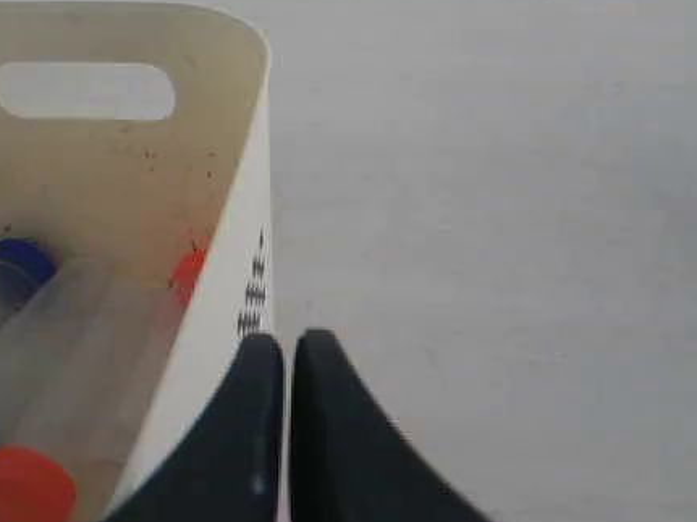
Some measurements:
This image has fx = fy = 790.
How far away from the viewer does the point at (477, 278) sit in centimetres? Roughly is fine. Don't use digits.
thirty-nine centimetres

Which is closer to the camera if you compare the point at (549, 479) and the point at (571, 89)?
the point at (549, 479)

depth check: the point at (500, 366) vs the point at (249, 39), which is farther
the point at (500, 366)

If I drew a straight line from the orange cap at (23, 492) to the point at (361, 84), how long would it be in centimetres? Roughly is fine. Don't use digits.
thirty-four centimetres

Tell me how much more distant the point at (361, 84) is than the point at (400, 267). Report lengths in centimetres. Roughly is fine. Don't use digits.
fourteen centimetres

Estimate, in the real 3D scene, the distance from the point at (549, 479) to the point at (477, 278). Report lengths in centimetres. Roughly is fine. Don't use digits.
eleven centimetres

